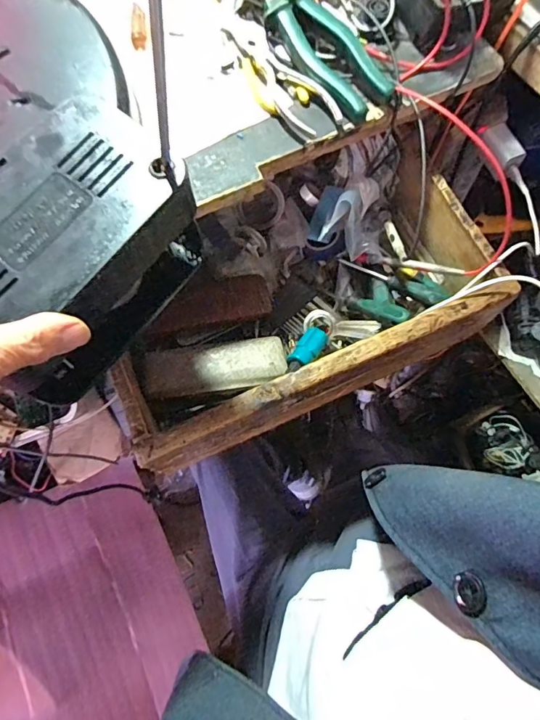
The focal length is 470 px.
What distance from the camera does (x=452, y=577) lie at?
289 millimetres

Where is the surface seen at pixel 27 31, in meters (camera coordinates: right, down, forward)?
(-0.161, -0.218, 0.315)

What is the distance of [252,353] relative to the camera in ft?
1.672

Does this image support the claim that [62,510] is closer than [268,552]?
No

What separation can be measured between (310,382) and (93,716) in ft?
2.620

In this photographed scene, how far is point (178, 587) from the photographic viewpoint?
981 mm

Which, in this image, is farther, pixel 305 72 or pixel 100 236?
pixel 305 72

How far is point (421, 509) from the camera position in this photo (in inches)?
12.31

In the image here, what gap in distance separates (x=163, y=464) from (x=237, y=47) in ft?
1.304

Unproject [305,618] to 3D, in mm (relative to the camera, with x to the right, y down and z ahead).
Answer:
(34, 246, 450)

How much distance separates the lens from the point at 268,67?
1.409ft

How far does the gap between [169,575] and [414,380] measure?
2.223ft

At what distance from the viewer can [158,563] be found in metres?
0.980

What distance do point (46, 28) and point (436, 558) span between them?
42.9 centimetres

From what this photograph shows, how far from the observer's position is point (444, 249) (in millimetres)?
537

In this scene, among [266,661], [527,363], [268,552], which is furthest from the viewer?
[527,363]

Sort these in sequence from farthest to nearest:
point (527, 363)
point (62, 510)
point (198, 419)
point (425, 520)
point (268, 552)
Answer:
point (62, 510) → point (527, 363) → point (268, 552) → point (198, 419) → point (425, 520)

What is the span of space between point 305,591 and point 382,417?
66.5 centimetres

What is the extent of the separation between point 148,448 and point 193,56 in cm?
37.0

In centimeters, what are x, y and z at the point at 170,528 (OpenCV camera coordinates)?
(-21.6, 36.6, 103.4)

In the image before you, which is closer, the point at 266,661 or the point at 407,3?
the point at 407,3

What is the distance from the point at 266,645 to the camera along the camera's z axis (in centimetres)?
53.1

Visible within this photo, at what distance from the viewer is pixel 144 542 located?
98.4cm
